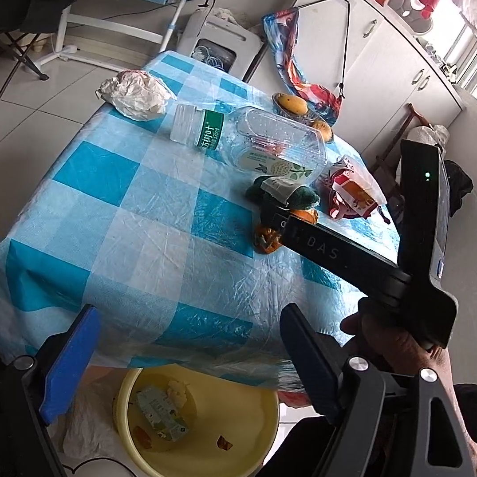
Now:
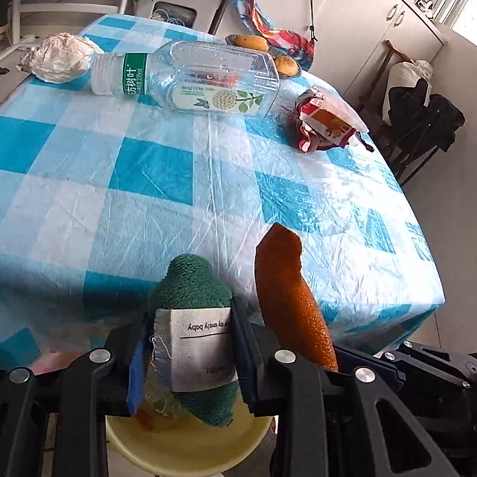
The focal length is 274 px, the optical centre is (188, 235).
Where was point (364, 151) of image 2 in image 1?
[380, 221]
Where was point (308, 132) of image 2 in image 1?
[339, 202]
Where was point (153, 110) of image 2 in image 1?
[219, 166]
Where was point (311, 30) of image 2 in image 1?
[340, 87]
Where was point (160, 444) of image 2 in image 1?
[160, 462]
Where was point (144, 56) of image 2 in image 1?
[221, 117]
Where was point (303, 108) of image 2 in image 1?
[336, 179]
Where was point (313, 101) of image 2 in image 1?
[345, 173]
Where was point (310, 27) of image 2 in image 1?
[340, 84]
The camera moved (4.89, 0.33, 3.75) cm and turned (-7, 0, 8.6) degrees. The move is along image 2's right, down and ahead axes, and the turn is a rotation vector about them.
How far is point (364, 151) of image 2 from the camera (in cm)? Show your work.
Same point in image 1: (380, 221)
Lens distortion: too large to triangulate
Estimated depth ≈ 32.8 cm
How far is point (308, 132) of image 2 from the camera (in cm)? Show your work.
Same point in image 1: (339, 202)
Lens distortion: too large to triangulate
Estimated depth ≈ 25.3 cm
